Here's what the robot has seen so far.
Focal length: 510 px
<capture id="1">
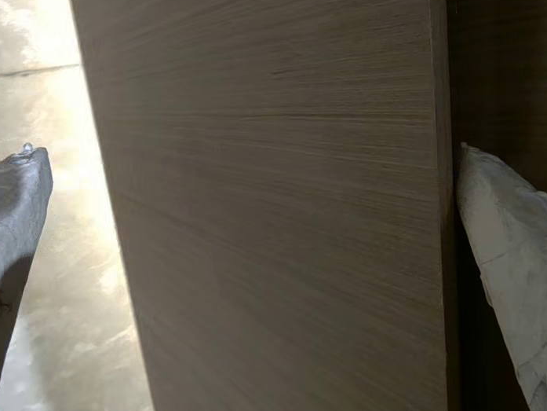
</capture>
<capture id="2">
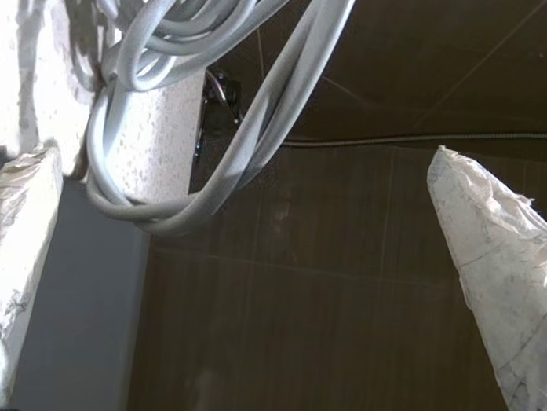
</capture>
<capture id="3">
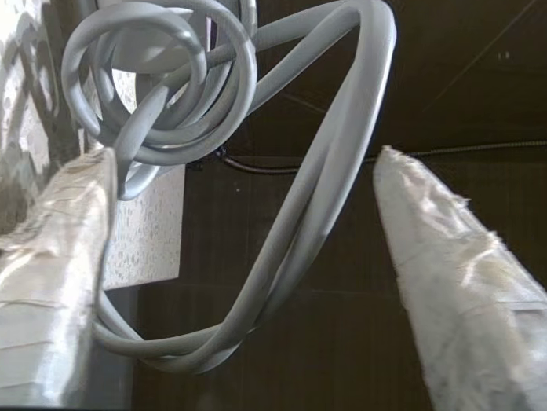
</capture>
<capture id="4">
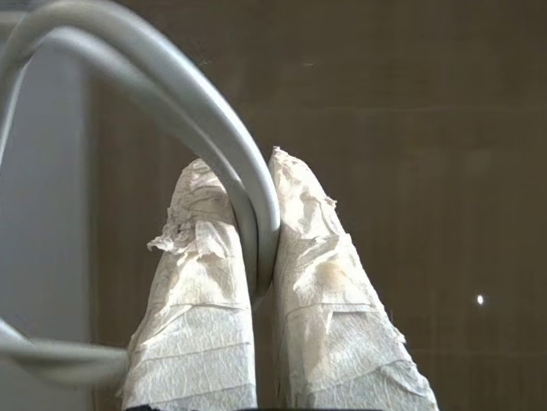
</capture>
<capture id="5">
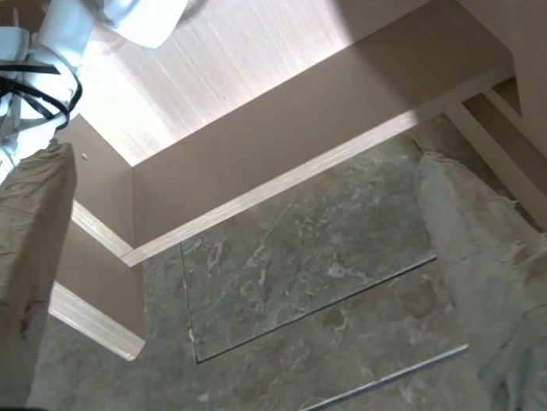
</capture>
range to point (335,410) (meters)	0.43
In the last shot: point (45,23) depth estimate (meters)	0.34
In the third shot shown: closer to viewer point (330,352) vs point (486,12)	point (486,12)
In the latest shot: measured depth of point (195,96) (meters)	0.50
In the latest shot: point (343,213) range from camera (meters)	0.55
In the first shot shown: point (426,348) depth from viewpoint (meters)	0.13
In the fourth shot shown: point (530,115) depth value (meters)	1.28
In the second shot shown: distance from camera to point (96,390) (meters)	1.08
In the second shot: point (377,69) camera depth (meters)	0.77
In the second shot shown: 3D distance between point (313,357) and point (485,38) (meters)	0.80
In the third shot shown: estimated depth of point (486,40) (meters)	0.60
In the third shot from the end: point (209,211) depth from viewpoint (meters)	1.22
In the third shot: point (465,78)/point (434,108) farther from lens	point (434,108)
